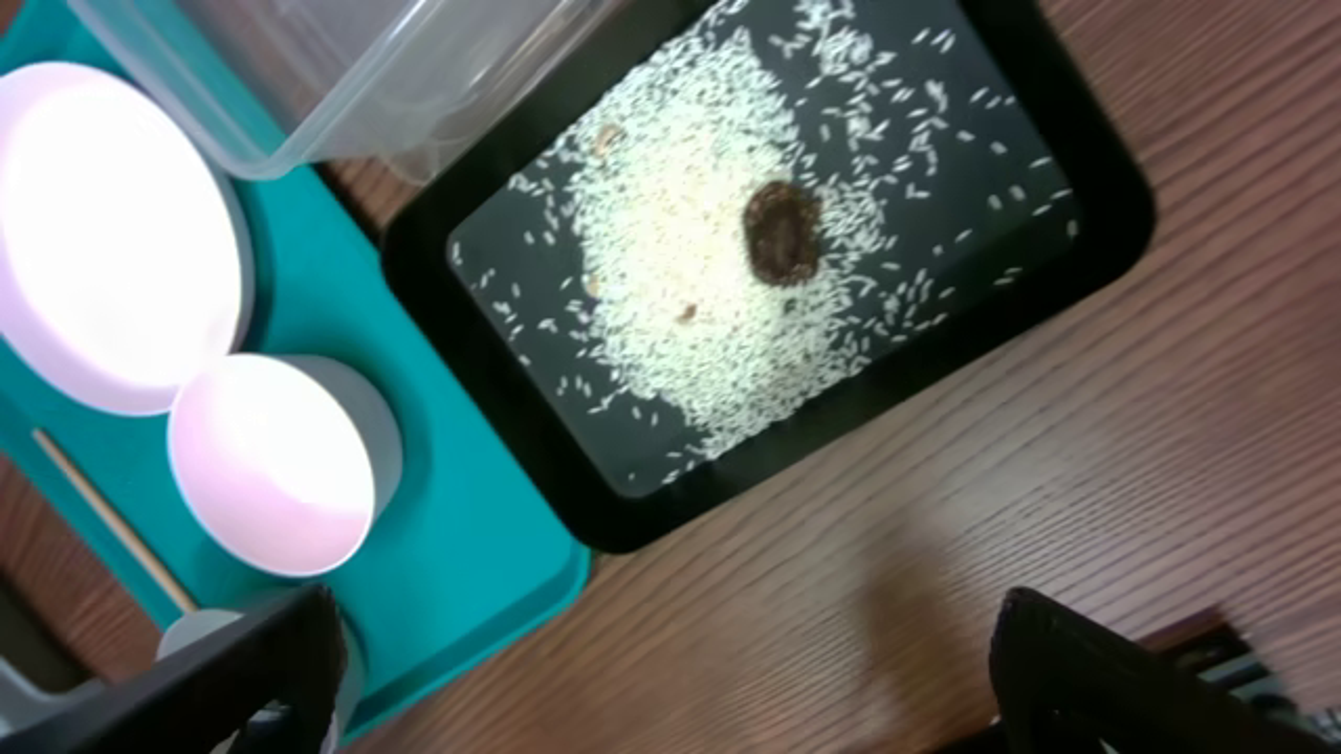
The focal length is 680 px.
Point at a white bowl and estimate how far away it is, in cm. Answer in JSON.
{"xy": [122, 227], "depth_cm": 37.0}
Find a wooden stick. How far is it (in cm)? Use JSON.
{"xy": [151, 564], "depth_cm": 44.1}
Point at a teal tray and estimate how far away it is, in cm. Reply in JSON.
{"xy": [468, 568], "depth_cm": 39.0}
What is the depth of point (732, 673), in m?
0.375
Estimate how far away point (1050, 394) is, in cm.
29.9
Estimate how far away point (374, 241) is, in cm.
34.9
